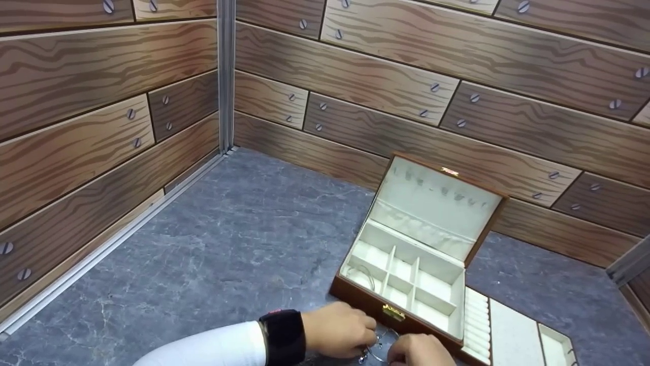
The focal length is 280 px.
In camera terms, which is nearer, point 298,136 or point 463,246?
point 463,246

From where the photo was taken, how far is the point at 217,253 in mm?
562

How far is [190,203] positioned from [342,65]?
510 mm

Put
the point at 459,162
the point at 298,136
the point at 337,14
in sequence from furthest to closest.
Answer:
the point at 298,136
the point at 459,162
the point at 337,14

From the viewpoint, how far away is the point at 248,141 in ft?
3.017

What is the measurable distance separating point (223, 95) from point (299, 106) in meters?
0.232

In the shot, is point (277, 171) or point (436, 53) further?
point (277, 171)

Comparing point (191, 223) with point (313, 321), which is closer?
point (313, 321)

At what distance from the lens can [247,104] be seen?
84.2cm

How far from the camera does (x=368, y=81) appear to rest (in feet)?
2.315

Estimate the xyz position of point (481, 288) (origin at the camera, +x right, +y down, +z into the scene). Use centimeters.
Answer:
(37.1, 24.7, 61.3)

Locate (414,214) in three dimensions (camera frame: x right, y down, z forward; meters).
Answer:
(0.218, 0.082, 0.605)

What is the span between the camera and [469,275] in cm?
63.9

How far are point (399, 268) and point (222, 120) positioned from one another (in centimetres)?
65.7

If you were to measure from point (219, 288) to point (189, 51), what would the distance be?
21.02 inches

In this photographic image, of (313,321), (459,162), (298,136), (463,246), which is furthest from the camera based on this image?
(298,136)

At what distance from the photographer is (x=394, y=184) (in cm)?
60.8

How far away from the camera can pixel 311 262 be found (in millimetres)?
586

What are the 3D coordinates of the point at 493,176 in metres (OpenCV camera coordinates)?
(0.478, -0.002, 0.738)

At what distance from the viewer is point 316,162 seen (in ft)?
2.836

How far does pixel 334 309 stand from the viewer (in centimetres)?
42.0

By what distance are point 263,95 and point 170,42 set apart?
10.84 inches

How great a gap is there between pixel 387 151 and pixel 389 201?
0.689ft
